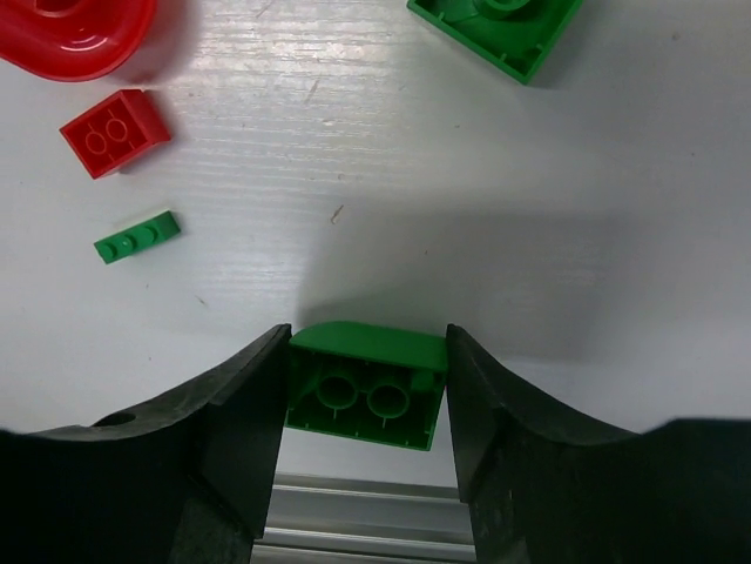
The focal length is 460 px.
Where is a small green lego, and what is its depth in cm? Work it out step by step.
Location: (369, 382)
Opposite edges: (291, 369), (441, 395)
Span in the image = √((441 - 291)² + (395 - 369)²) = 152 px
Physical span ≈ 4.6 cm
Depth = focal length × physical span / span in the image = 460 × 4.6 / 152 = 13.9 cm
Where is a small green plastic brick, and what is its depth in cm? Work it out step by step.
Location: (149, 234)
Opposite edges: (100, 255), (175, 222)
Span in the image = √((175 - 100)² + (255 - 222)²) = 82 px
Physical span ≈ 2.5 cm
Depth = focal length × physical span / span in the image = 460 × 2.5 / 82 = 14.0 cm
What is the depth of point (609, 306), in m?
0.144
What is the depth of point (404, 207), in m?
0.138
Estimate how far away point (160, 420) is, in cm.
7.4
